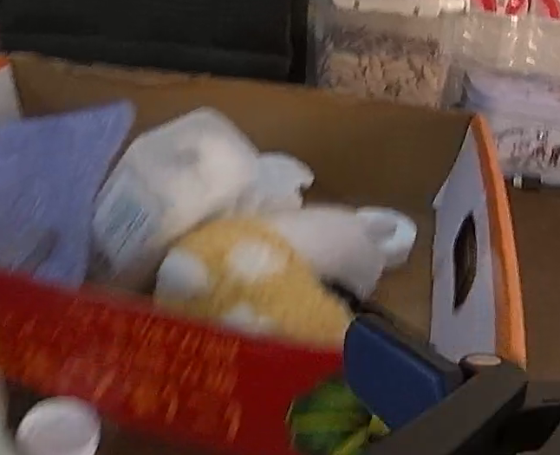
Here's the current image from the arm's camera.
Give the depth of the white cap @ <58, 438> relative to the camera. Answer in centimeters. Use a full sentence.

The camera is separated from the white cap @ <58, 438> by 22.3 cm.

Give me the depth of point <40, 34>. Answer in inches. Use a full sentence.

From the lens, point <40, 34> is about 20.2 in away.

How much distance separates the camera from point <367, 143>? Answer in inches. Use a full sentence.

The distance from the camera to point <367, 143> is 15.7 in.

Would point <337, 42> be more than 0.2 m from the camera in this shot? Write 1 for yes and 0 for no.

1

